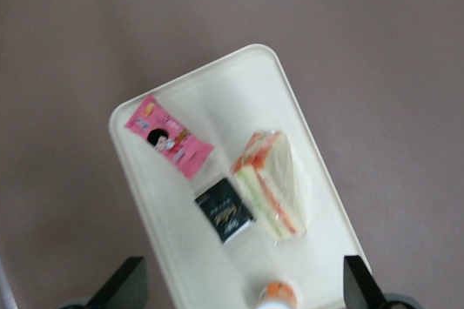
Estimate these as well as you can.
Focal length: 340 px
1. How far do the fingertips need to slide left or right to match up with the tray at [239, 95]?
Something like 1.4 inches to the left.
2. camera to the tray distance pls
Looks like 19.0 inches.
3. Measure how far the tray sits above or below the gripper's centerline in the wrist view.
Roughly 3.2 inches up.
